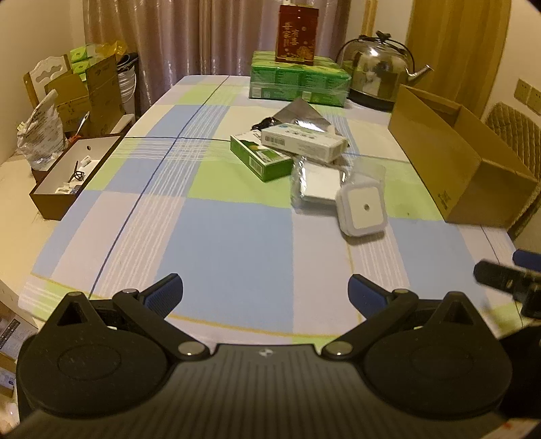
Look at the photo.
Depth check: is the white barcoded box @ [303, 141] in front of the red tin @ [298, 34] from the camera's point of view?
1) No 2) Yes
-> 2)
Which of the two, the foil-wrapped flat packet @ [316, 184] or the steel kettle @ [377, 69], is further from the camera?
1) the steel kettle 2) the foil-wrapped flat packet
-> 1)
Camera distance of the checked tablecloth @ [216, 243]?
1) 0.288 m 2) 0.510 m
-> 1)
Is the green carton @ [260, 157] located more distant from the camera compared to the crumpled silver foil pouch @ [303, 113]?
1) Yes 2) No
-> 2)
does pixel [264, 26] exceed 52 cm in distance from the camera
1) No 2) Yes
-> 2)
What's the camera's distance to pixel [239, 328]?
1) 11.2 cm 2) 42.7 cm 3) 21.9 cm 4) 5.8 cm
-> 3)
